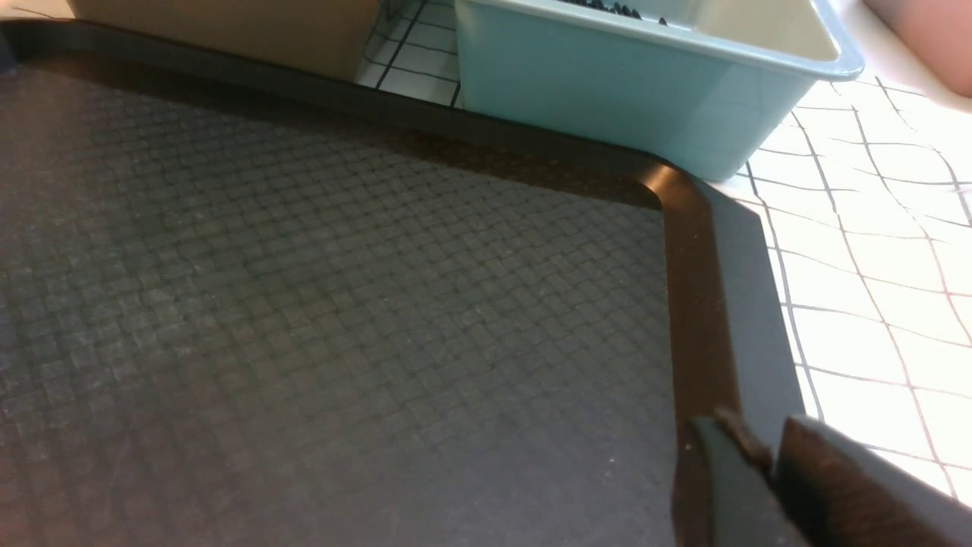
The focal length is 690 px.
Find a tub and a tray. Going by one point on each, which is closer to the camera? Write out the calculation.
Tub: pixel (680, 90), depth ≈ 32.5 cm
Tray: pixel (383, 308), depth ≈ 25.8 cm
Depths: 25.8 < 32.5
Closer: tray
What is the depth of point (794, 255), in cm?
31.1
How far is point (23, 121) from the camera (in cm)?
30.9
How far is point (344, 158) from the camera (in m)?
0.324
